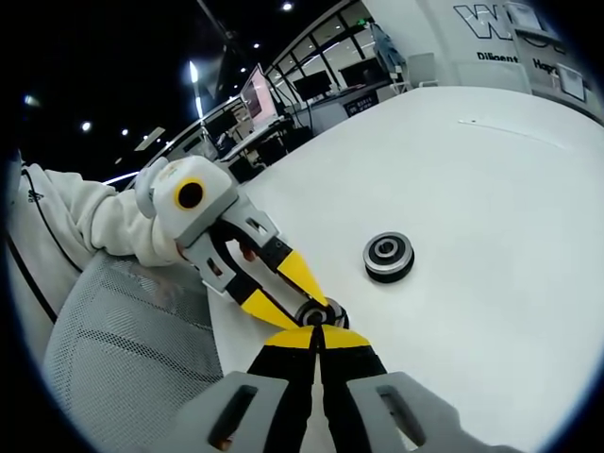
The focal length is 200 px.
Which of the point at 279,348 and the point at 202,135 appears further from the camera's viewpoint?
the point at 202,135

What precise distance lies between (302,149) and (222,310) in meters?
0.527

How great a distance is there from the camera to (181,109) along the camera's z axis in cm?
333.1

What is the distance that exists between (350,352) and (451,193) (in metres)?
0.204

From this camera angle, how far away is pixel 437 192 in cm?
19.7

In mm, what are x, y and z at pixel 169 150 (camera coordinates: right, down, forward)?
(-3732, -2170, 4011)

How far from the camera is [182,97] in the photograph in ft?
9.792

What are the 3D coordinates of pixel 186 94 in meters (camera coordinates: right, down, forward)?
(-2.728, -3.031, 2.985)

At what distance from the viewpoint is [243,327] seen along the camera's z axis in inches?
7.40

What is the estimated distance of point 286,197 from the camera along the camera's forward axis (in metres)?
0.372

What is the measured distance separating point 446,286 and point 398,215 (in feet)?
0.328

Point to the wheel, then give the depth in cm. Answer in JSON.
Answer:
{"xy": [317, 313], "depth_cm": 14.1}

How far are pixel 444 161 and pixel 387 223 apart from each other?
0.481ft

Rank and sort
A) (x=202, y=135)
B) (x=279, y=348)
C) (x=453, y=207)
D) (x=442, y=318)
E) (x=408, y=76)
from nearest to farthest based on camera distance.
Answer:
(x=279, y=348)
(x=442, y=318)
(x=453, y=207)
(x=408, y=76)
(x=202, y=135)

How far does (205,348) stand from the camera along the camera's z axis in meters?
0.243

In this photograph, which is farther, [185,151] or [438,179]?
[185,151]

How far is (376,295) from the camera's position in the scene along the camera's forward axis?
0.151 metres

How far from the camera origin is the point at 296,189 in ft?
1.241

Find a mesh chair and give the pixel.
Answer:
(124,350)
